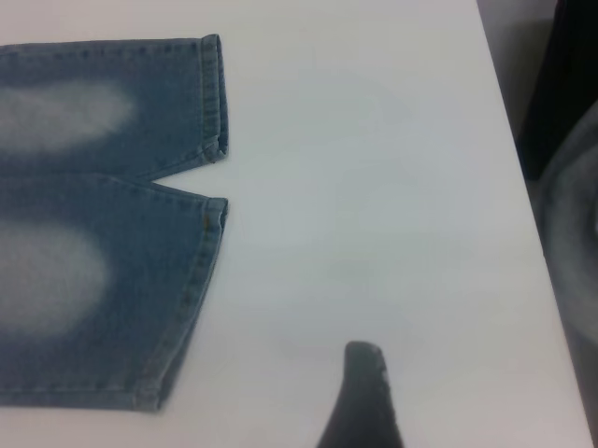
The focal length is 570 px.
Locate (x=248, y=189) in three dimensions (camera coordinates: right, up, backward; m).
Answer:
(-0.042, 0.037, -0.521)

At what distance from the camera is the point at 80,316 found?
1.489 ft

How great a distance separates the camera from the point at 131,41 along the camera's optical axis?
636 mm

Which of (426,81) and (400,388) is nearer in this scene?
(400,388)

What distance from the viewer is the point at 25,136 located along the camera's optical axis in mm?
569

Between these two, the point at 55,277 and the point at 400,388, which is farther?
the point at 55,277

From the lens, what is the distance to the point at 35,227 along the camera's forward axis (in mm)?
505

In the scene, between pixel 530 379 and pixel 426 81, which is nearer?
pixel 530 379

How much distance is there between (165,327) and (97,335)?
0.05 m

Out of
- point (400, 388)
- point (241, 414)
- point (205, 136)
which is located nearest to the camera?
point (400, 388)

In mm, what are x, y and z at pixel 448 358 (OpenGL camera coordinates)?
(114, -97, -423)

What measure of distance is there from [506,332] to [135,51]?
18.71 inches

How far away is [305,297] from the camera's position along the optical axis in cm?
45.7

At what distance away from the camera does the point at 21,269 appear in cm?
48.1

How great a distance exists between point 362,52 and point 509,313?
1.057ft

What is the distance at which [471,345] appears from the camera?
0.43m

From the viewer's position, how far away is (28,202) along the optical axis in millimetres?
520

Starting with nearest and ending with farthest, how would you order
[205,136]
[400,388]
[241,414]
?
[400,388] → [241,414] → [205,136]

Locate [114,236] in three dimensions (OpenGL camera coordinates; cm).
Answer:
(-15.6, -0.7, -49.5)

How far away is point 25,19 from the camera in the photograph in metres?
0.68

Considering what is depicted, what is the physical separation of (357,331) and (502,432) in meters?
0.12

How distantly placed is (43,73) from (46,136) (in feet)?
0.31

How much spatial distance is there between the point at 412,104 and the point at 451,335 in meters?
0.25
